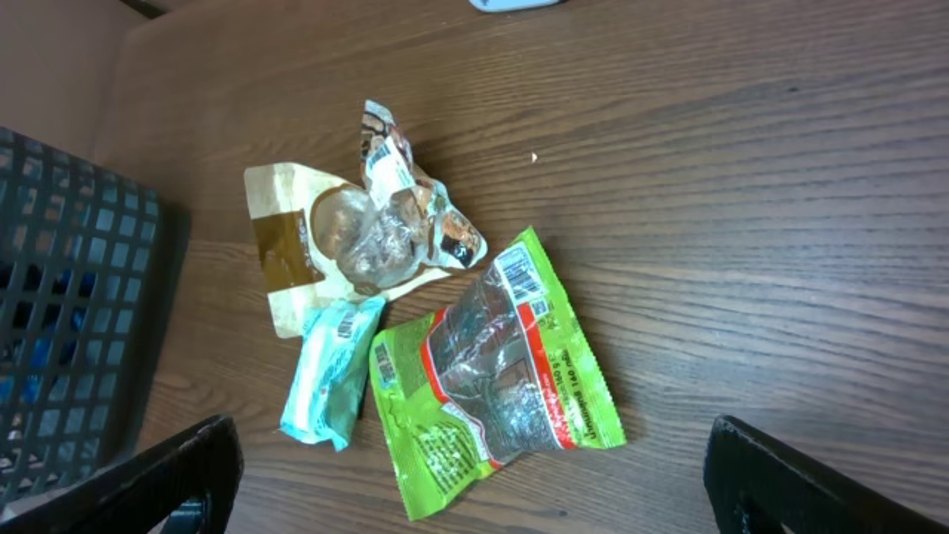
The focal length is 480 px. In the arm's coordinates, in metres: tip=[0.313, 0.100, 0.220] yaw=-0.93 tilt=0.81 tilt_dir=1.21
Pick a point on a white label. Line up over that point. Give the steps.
White label: pixel (387, 168)
Going straight down, the gripper lands at: (659, 398)
Gap right in the image ≈ -0.180 m
Gap up in the image ≈ 0.172 m
Image right, in the arm's axes = (cos(yaw), sin(yaw)) = (cos(-0.93), sin(-0.93)) = (0.598, -0.802)
Image up, in the arm's axes = (-sin(yaw), cos(yaw)) = (0.802, 0.598)
Move = gap right × image right + gap up × image up = -0.180 × (0.598, -0.802) + 0.172 × (0.802, 0.598) = (0.030, 0.247) m
New position = tip + move = (0.313, 0.100) + (0.030, 0.247) = (0.343, 0.347) m
Distance to move = √(0.030² + 0.247²) = 0.249 m
Lined up to begin with (within 0.02 m)? 0.249 ≥ 0.02, so no
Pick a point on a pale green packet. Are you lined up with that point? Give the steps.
Pale green packet: pixel (490, 384)
Going straight down, the gripper lands at: (659, 398)
Gap right in the image ≈ -0.096 m
Gap up in the image ≈ 0.008 m
Image right, in the arm's axes = (cos(yaw), sin(yaw)) = (cos(-0.93), sin(-0.93)) = (0.598, -0.802)
Image up, in the arm's axes = (-sin(yaw), cos(yaw)) = (0.802, 0.598)
Move = gap right × image right + gap up × image up = -0.096 × (0.598, -0.802) + 0.008 × (0.802, 0.598) = (-0.051, 0.082) m
New position = tip + move = (0.313, 0.100) + (-0.051, 0.082) = (0.262, 0.182) m
Distance to move = √((-0.051)² + 0.082²) = 0.097 m
Lined up (within 0.02 m)? 0.097 ≥ 0.02, so no
